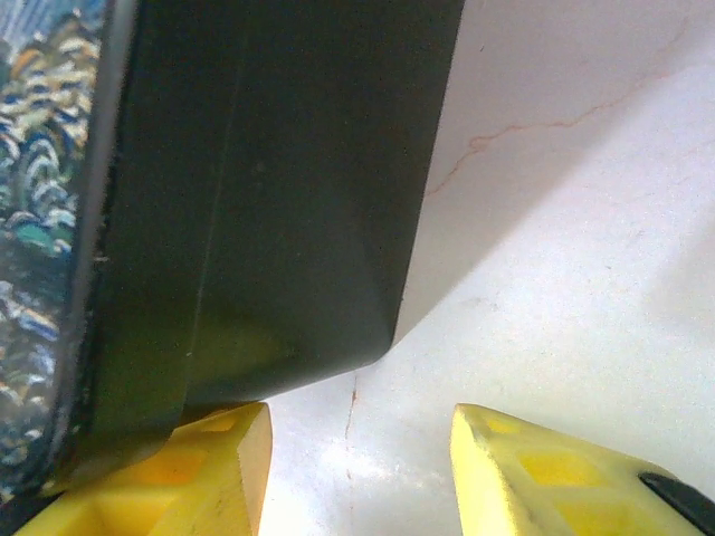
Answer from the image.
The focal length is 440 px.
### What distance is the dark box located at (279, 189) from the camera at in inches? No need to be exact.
About 3 inches

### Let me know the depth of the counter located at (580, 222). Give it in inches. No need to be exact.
About 4 inches

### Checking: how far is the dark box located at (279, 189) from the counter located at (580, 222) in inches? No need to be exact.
About 3 inches

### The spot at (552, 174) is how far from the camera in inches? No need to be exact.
About 4 inches

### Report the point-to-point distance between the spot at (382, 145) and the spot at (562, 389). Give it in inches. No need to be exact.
About 3 inches

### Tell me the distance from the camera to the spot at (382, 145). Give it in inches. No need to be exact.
About 4 inches

